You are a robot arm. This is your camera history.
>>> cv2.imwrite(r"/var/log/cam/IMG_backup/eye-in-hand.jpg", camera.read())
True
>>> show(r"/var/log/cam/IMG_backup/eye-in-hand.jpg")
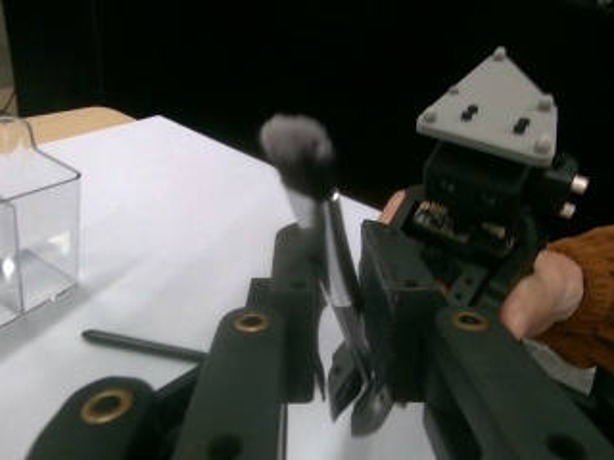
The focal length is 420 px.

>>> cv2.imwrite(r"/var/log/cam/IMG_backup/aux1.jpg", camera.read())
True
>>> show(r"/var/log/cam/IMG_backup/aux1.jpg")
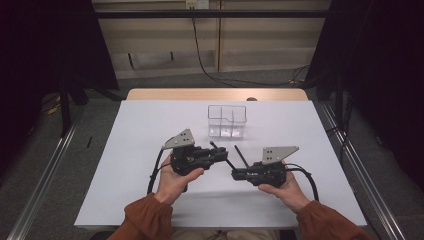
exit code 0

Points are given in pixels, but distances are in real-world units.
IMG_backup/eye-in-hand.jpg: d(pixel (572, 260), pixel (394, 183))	77.2cm
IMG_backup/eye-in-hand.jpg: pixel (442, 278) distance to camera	21.3cm
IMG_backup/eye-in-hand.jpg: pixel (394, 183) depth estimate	102.0cm
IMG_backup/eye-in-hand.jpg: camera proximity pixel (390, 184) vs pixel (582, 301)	pixel (582, 301)
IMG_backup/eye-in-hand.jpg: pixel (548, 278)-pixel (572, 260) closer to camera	pixel (548, 278)
